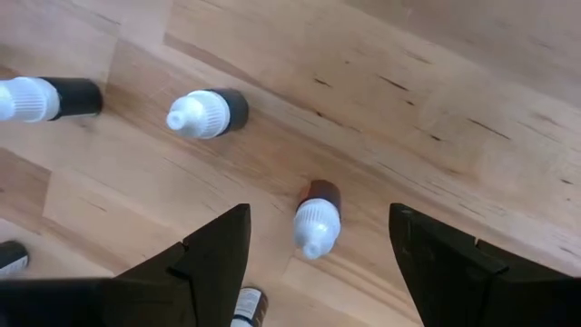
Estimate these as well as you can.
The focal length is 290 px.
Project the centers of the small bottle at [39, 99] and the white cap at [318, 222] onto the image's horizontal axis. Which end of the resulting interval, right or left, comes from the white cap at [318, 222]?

right

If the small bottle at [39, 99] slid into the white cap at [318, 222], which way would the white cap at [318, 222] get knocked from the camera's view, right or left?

right

